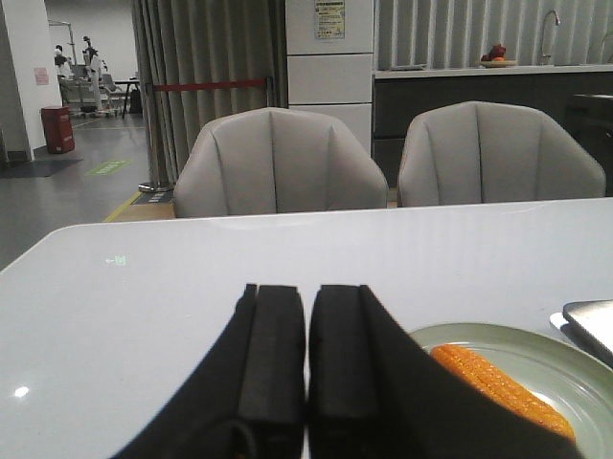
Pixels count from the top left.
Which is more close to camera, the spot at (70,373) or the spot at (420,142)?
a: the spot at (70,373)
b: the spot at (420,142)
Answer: a
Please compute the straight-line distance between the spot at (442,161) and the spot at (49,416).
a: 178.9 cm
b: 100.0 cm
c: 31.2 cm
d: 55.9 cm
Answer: b
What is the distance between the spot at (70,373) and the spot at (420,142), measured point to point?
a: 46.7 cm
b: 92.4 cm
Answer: b
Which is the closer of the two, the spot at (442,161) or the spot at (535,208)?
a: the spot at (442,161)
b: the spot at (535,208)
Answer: b
